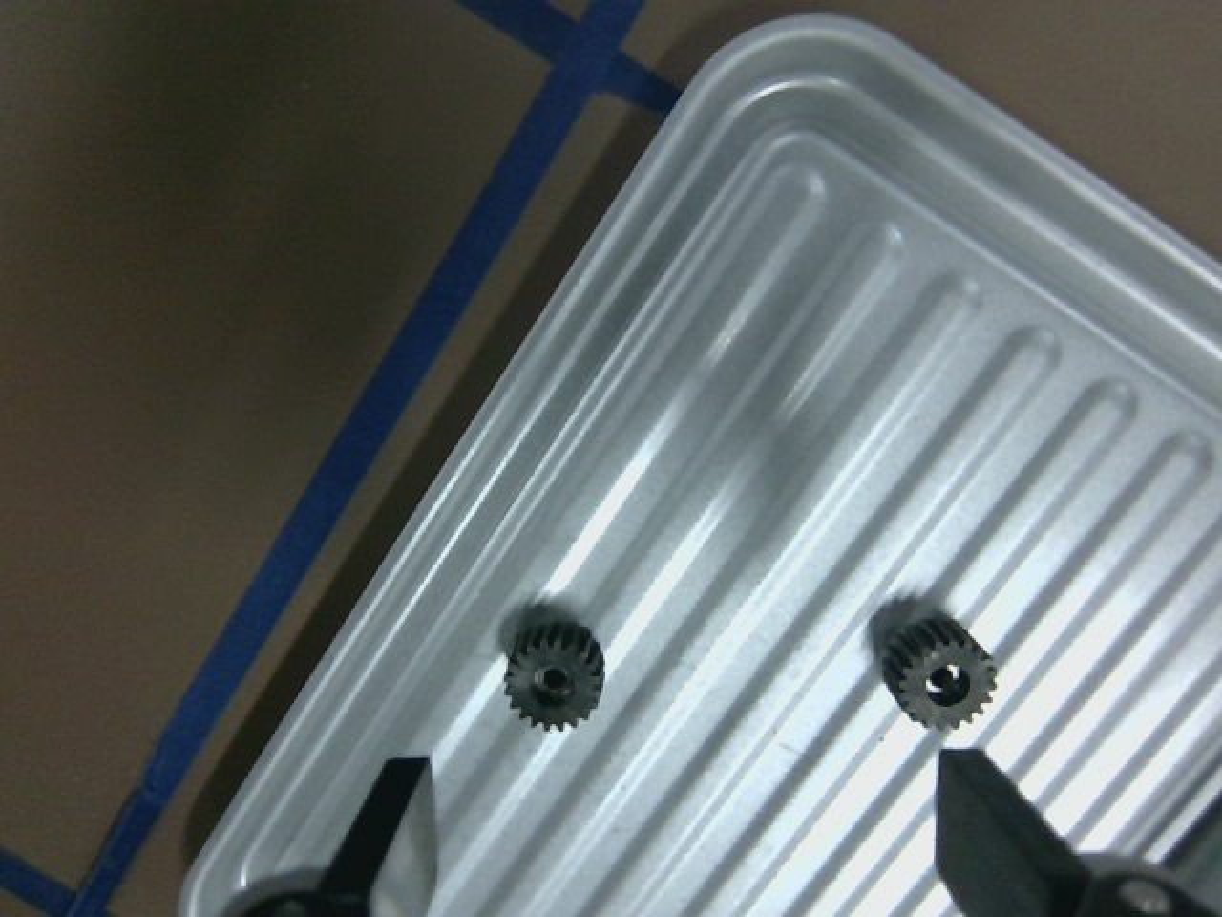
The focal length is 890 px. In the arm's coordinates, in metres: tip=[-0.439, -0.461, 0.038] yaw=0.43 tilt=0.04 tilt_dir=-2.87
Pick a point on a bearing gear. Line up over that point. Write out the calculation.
Bearing gear: at (554, 677)
Going straight down, the gripper lands at: (675, 691)
Offset right in the picture ≈ -0.027 m
Offset up in the picture ≈ 0.006 m
Picture right, in the arm's axes = (cos(yaw), sin(yaw)) = (cos(0.43), sin(0.43)) = (0.909, 0.417)
Picture up, in the arm's axes = (-sin(yaw), cos(yaw)) = (-0.417, 0.909)
Move = offset right × picture right + offset up × picture up = -0.027 × (0.909, 0.417) + 0.006 × (-0.417, 0.909) = (-0.027, -0.006) m
Goal = tip + move = (-0.439, -0.461) + (-0.027, -0.006) = (-0.466, -0.467) m
Distance to move = √((-0.027)² + (-0.006)²) = 0.028 m
Lined up already (within 0.02 m)? 0.028 ≥ 0.02, so no
